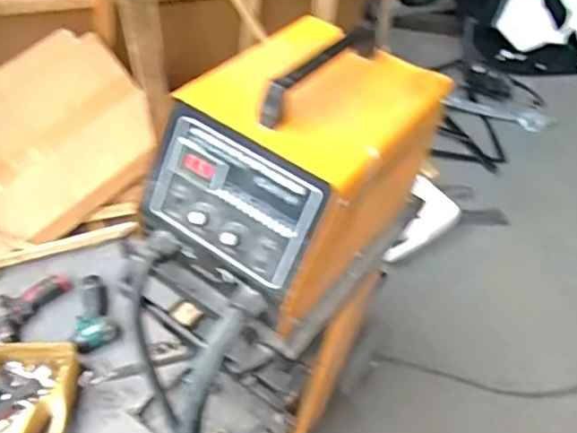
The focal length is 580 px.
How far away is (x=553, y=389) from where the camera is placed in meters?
1.490

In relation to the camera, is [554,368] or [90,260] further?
[90,260]

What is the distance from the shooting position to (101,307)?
1474mm

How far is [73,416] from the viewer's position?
130.7 centimetres

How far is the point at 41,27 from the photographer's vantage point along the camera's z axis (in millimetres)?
1547

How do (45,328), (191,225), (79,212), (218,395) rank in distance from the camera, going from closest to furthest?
(191,225), (218,395), (45,328), (79,212)

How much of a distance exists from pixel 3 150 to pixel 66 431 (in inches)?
30.55

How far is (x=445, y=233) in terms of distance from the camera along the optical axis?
150.7 cm

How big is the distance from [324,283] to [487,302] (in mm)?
792

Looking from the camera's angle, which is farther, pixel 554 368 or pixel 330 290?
pixel 554 368

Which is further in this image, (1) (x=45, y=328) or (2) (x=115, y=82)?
(2) (x=115, y=82)

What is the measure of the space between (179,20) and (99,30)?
0.243 metres

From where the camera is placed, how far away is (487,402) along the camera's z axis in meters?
1.485

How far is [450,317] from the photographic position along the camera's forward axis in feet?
4.946

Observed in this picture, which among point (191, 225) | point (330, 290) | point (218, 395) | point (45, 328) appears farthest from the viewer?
point (45, 328)

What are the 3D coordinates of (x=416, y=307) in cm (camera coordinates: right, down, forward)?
(33.1, 23.7, 149.3)

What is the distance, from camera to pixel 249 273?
776 millimetres

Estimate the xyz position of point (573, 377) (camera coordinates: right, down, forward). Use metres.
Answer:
(0.736, 0.416, 1.487)

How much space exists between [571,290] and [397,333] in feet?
1.557

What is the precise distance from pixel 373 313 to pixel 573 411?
0.578 meters

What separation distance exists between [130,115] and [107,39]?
0.215 m

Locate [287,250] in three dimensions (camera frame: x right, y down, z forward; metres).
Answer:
(-0.002, 0.044, 0.752)

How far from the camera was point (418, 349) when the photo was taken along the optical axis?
4.851ft
